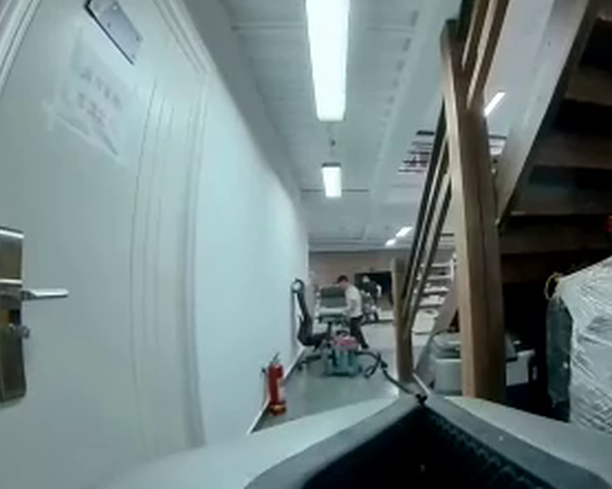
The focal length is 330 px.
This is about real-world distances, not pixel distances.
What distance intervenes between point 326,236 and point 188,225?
3.250 metres

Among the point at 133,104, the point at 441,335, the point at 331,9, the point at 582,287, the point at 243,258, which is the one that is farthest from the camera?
the point at 243,258

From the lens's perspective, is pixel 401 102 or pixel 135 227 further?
pixel 401 102

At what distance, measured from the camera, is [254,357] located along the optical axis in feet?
9.709

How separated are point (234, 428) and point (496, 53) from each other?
2.844 m

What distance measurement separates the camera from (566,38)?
2.612ft

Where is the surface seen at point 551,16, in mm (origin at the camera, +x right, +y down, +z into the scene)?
(855, -895, 865)

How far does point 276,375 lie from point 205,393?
61.93 inches

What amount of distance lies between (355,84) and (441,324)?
2.324m

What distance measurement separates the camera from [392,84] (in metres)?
2.841

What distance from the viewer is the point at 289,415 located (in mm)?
3220

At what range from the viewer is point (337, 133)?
3.905 metres

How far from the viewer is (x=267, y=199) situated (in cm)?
356.5

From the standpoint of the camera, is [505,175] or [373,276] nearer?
[505,175]

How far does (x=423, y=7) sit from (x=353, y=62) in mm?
866

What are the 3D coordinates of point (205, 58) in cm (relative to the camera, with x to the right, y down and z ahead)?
(-61.2, -102.4, 180.5)

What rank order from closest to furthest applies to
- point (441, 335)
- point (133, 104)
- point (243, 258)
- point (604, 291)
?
1. point (604, 291)
2. point (133, 104)
3. point (441, 335)
4. point (243, 258)

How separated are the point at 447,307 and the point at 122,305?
2.150 metres

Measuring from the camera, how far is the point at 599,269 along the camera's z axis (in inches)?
27.07

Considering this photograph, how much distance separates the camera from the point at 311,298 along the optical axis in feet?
16.619

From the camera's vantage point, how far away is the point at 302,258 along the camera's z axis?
493.0 centimetres

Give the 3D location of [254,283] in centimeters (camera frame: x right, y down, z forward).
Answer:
(-46.6, 34.2, 308.5)
